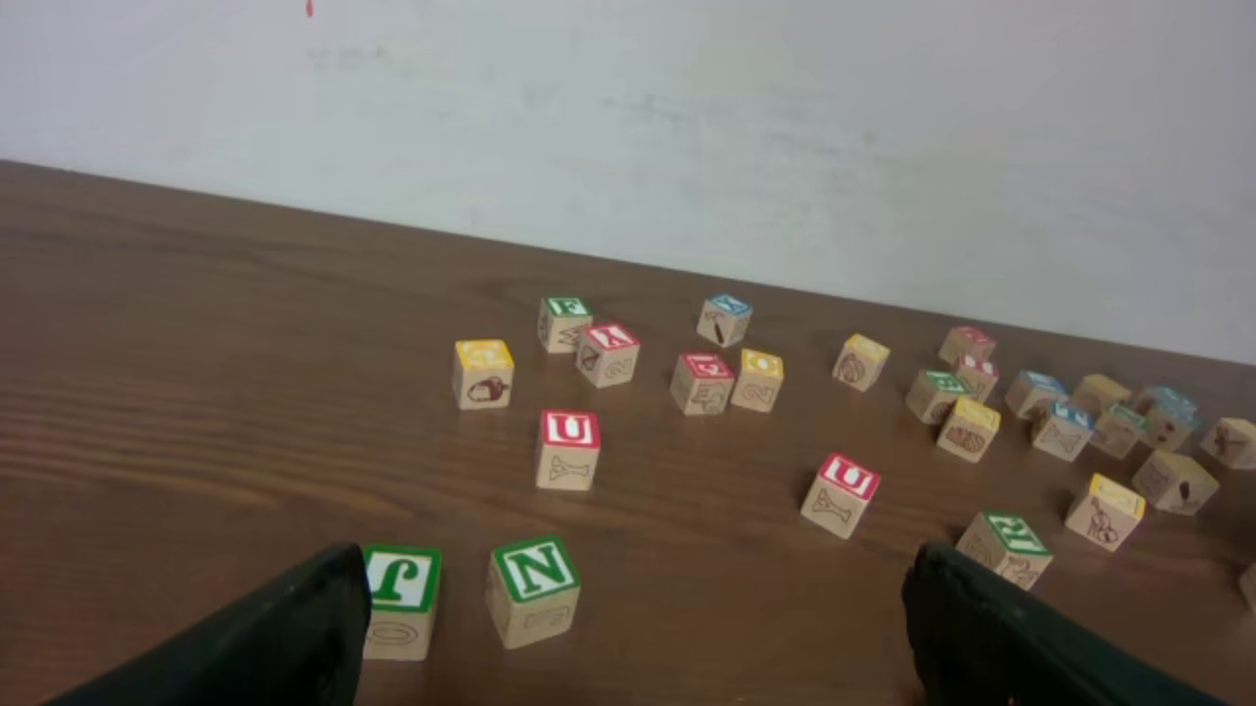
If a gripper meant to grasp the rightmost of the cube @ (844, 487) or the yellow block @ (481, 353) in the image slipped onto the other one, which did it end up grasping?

the yellow block

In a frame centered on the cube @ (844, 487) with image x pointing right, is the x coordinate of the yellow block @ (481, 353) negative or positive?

negative

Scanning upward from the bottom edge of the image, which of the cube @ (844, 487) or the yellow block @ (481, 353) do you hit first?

the cube

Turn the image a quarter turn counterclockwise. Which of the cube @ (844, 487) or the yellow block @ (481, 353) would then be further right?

the cube

